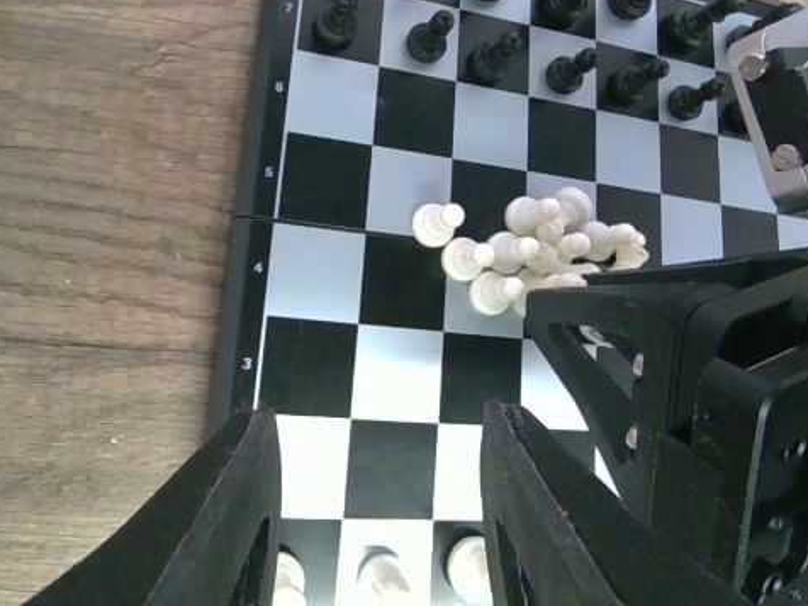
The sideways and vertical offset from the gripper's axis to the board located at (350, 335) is 1.0 centimeters to the left and 6.6 centimeters down.
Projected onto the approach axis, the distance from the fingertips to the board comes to 11.7 centimeters.
